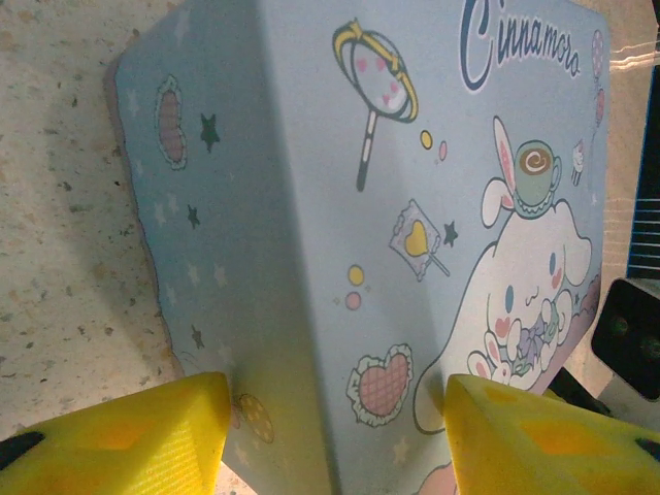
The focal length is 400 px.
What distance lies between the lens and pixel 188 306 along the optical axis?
99 millimetres

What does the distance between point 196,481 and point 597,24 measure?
0.182 meters

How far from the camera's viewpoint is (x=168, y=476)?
6.3 centimetres

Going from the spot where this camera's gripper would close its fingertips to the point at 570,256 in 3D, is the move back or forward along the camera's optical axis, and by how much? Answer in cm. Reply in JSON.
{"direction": "forward", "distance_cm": 5.0}

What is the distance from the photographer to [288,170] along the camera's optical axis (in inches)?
2.25

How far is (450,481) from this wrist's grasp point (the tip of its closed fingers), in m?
0.036

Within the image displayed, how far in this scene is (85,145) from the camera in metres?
0.103

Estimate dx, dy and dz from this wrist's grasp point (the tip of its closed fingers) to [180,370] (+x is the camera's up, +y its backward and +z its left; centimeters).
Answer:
(-0.3, -2.6, 4.5)

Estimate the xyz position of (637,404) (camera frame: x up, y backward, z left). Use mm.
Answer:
(-70, -177, -137)

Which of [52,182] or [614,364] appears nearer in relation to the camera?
[52,182]

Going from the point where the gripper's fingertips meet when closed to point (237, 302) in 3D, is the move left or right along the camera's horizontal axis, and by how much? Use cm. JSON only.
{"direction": "left", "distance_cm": 1.9}

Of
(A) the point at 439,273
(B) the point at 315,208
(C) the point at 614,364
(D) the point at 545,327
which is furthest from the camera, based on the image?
(C) the point at 614,364

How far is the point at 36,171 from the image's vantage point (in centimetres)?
9.6

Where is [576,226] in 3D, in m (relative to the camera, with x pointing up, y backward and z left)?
(0.007, -0.144, -0.090)

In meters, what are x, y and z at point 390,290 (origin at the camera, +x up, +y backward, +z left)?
(-0.008, -0.073, -0.011)

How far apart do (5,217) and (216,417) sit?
0.068 m

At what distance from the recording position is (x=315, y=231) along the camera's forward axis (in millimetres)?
61

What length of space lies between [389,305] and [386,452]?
0.029 meters

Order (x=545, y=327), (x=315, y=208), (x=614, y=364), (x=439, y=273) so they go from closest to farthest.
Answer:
(x=315, y=208), (x=439, y=273), (x=545, y=327), (x=614, y=364)

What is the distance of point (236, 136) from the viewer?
6.3 centimetres

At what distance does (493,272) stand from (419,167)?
4.1cm

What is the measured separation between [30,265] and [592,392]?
0.624 meters

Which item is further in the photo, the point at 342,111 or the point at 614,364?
the point at 614,364

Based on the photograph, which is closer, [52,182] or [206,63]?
[206,63]

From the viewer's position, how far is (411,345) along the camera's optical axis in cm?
7.9

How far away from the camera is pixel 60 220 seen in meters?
0.100

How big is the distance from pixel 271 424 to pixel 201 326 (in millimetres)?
29
